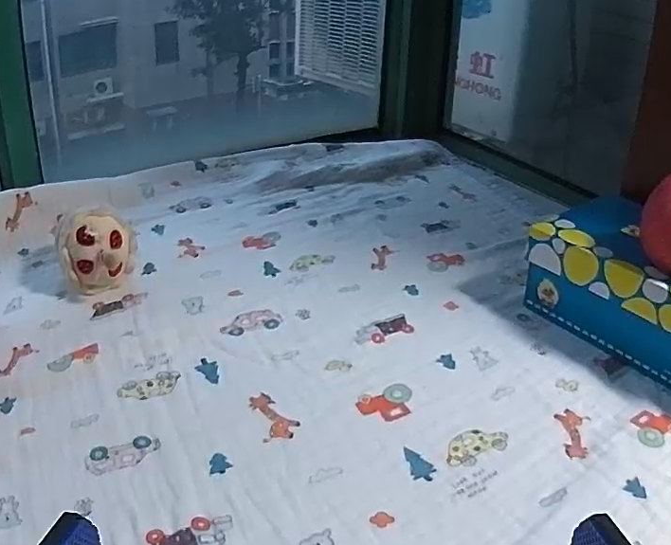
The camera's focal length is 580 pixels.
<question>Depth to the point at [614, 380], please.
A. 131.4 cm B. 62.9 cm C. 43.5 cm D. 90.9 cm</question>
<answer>C</answer>
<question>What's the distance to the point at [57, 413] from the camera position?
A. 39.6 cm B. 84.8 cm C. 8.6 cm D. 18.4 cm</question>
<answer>A</answer>
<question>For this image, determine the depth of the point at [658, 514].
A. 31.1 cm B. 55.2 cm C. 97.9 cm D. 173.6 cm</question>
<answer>A</answer>
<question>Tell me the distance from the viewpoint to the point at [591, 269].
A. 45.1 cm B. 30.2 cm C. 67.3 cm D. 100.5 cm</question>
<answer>A</answer>
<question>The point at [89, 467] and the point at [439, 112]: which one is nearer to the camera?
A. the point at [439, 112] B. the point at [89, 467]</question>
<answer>B</answer>
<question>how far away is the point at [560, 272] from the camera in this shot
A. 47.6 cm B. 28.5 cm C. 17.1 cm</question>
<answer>A</answer>
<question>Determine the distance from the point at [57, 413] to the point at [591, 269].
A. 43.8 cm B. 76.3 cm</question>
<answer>A</answer>
